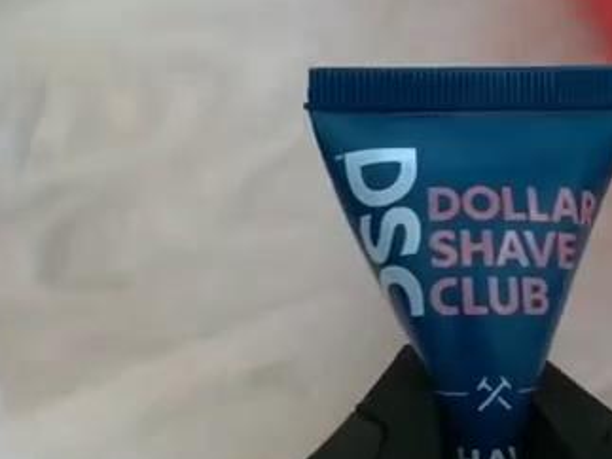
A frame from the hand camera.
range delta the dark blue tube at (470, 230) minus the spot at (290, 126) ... -7.8 cm
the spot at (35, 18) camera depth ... 16.9 cm
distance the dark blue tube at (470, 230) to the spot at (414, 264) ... 0.8 cm
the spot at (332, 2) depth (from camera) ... 15.2 cm
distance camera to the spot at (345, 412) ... 14.1 cm
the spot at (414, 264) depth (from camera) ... 7.5 cm
